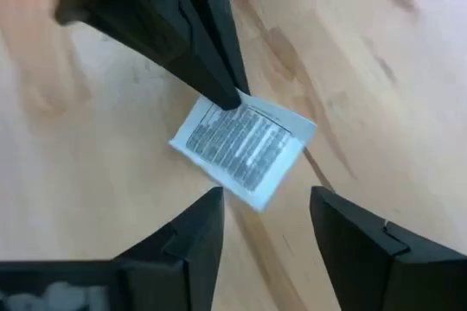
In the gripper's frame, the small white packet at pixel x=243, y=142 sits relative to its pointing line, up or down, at 13 mm up.
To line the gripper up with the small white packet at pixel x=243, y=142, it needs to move 12 mm to the left.
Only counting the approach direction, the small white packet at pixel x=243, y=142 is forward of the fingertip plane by 35 mm.
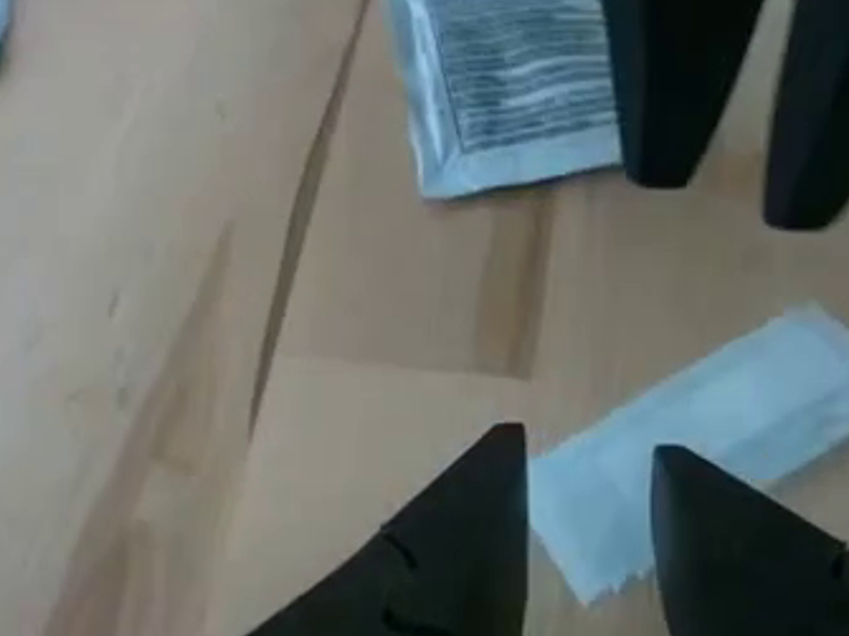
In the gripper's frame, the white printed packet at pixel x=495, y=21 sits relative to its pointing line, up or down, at 58 mm up.
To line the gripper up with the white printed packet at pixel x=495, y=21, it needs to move 14 mm to the left.
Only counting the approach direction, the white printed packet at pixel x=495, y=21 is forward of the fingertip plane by 77 mm.
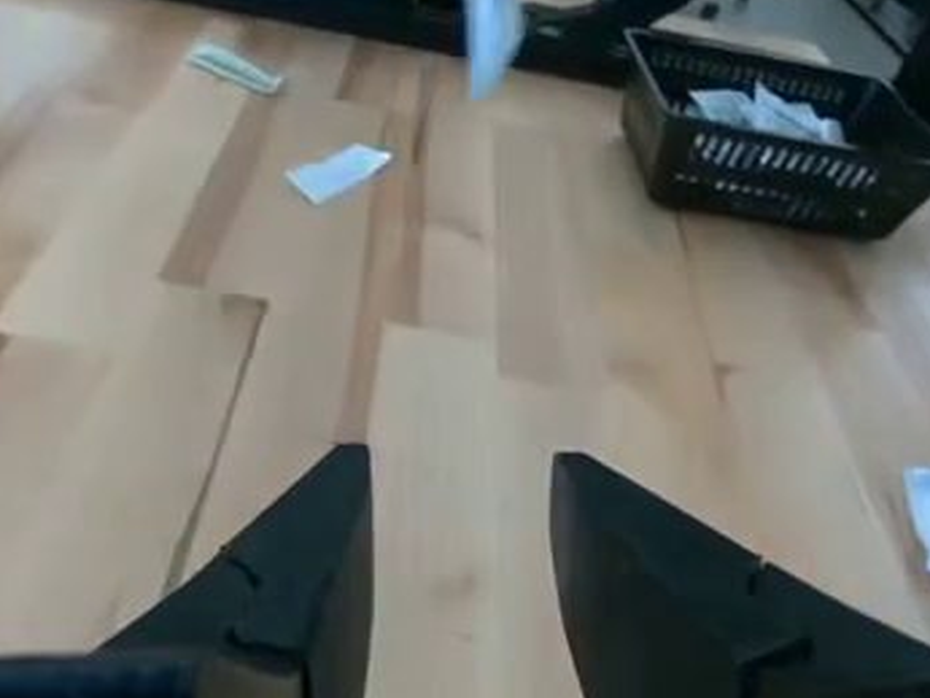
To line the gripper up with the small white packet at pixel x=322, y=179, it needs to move 44 mm to the left.
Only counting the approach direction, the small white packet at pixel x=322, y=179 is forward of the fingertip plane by 307 mm.
